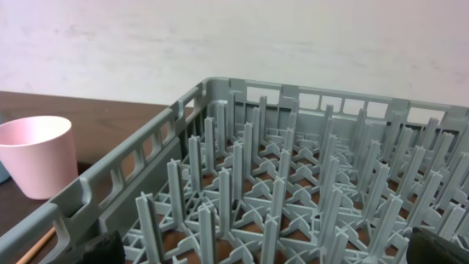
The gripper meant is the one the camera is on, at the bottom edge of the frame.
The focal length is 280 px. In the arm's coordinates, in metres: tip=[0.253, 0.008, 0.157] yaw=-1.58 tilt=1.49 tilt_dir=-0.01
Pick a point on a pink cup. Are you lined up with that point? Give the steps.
Pink cup: pixel (36, 146)
Spot straight below the gripper: below the picture
Offset right in the picture ≈ -0.245 m
Offset up in the picture ≈ 0.190 m
Picture right, in the arm's axes = (cos(yaw), sin(yaw)) = (cos(-1.58), sin(-1.58)) = (-0.009, -1.000)
Picture up, in the arm's axes = (-sin(yaw), cos(yaw)) = (1.000, -0.009)
Move = offset right × picture right + offset up × picture up = -0.245 × (-0.009, -1.000) + 0.190 × (1.000, -0.009) = (0.192, 0.243) m
New position = tip + move = (0.253, 0.008) + (0.192, 0.243) = (0.445, 0.251) m
Length of the move = √(0.192² + 0.243²) = 0.310 m
Lined up (within 0.02 m)? 0.310 ≥ 0.02, so no
